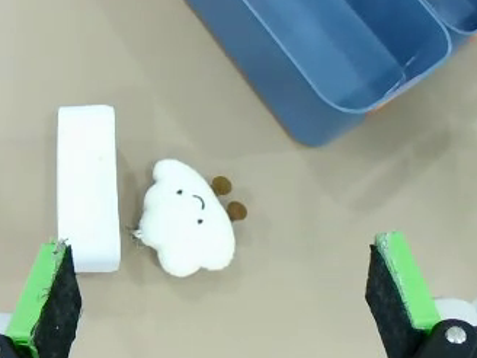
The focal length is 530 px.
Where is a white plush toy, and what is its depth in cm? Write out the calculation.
Location: (185, 223)
Edges: (151, 187), (223, 267)
Span in the image = √((223 - 151)² + (267 - 187)²) = 108 px
True span ≈ 9.3 cm
Depth = focal length · true span / span in the image = 530 · 9.3 / 108 = 45.6 cm
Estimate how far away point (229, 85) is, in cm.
56.0
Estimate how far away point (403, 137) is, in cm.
58.3
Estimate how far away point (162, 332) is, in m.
0.427
